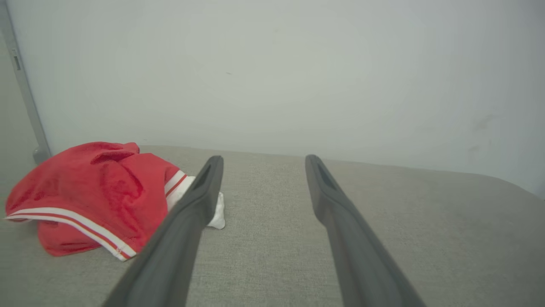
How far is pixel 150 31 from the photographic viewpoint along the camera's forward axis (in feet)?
1.745

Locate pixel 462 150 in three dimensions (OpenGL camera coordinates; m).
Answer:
(0.663, -0.011, -0.706)

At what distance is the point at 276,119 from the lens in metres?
0.637

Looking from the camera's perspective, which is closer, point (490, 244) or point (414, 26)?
point (490, 244)

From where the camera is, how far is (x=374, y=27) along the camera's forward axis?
21.66 inches

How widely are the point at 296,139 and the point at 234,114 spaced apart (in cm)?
21.0

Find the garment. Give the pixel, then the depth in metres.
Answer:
[94,192], 0.214 metres

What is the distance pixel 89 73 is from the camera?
56.4 centimetres

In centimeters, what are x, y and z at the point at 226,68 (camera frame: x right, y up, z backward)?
(-12.8, 21.8, -57.7)

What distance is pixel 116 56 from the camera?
552 millimetres

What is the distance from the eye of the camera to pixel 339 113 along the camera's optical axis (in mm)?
638

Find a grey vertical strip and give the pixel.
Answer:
(26, 89)

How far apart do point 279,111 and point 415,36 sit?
43.0cm

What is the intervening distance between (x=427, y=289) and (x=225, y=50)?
618mm

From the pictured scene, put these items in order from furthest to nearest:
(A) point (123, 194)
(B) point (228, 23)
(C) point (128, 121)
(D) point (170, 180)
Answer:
(C) point (128, 121) → (B) point (228, 23) → (D) point (170, 180) → (A) point (123, 194)

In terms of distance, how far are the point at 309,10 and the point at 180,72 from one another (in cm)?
38.5

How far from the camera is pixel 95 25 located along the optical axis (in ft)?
1.702

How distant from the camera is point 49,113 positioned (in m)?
0.604
